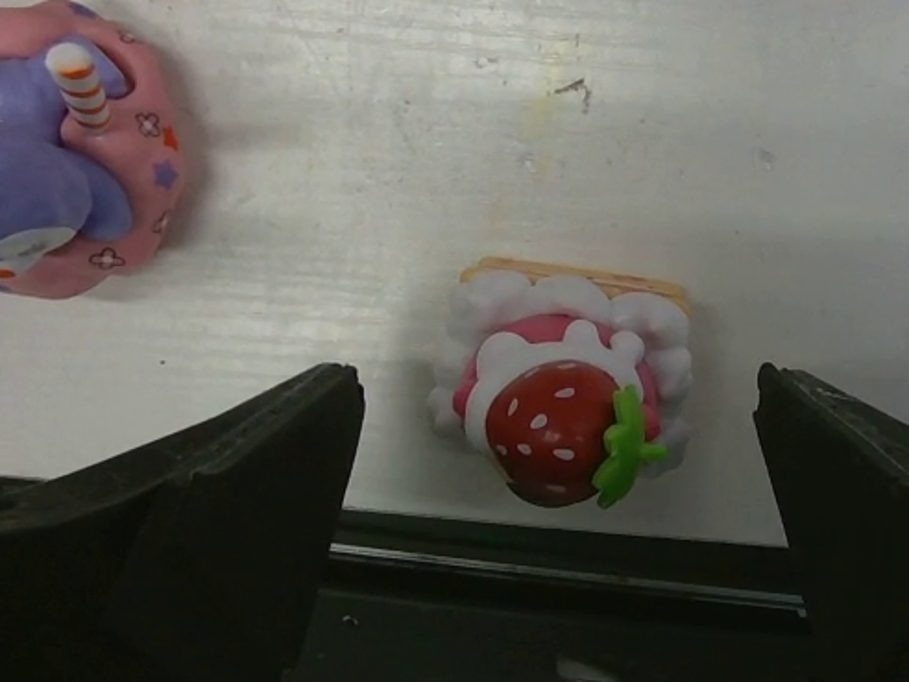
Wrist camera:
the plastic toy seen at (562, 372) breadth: 5.1 centimeters
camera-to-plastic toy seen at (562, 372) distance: 13.3 centimeters
